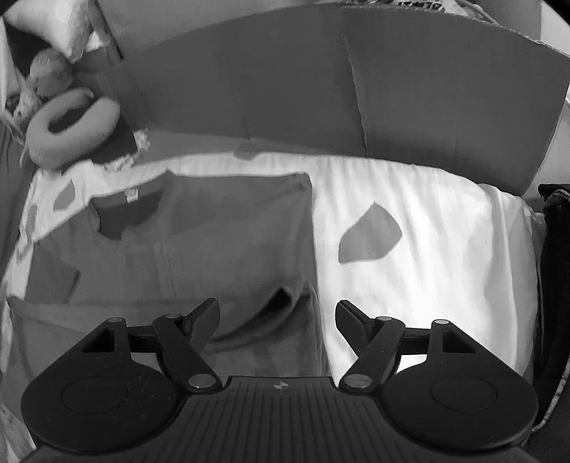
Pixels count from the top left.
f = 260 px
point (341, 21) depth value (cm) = 18.8
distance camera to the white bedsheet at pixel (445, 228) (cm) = 23.7
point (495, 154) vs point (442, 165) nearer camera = point (495, 154)
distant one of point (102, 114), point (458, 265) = point (102, 114)
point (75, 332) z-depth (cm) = 26.8
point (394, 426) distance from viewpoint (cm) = 3.9
